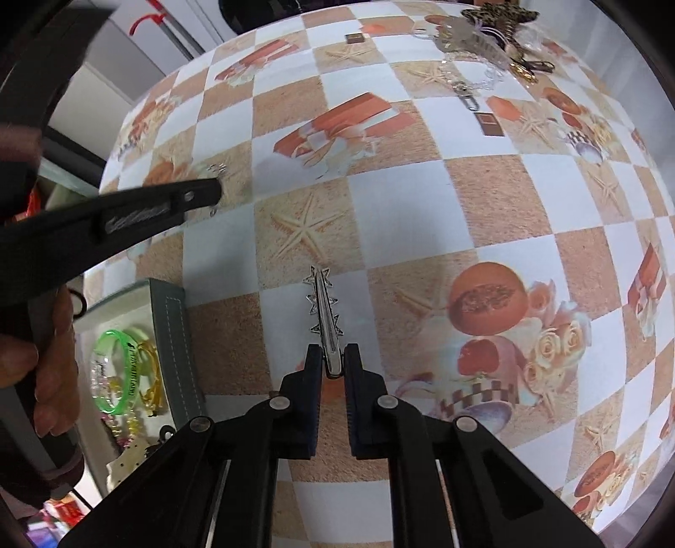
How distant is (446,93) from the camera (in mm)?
153

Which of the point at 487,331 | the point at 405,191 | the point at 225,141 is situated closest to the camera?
the point at 487,331

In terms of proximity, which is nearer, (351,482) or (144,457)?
(351,482)

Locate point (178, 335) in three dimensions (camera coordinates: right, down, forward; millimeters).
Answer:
(-103, 32, 152)

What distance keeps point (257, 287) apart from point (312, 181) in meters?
0.079

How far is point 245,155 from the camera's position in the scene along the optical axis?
18.0cm

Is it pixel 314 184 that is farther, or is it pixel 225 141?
pixel 225 141

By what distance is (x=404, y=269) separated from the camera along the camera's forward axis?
0.142 m

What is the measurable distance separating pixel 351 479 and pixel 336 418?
45mm

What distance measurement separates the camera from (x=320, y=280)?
0.137 m

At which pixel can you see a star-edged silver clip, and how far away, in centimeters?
(322, 312), 13.2 centimeters

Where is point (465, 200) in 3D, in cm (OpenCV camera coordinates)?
(8.3, -5.4, 14.0)

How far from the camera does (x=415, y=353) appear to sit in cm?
13.4

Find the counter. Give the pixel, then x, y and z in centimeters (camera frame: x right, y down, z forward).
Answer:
[498,197], at (10.8, -5.8, 13.5)

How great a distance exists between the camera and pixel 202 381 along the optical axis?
6.22 inches

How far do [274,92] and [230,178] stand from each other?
0.100 m

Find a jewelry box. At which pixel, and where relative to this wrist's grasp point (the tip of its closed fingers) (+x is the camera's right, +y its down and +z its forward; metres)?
(177, 337), offset (-0.104, -0.003, 0.022)

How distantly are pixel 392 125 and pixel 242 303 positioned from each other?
163mm

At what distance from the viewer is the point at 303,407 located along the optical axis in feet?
0.243

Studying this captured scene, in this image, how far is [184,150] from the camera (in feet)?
0.657
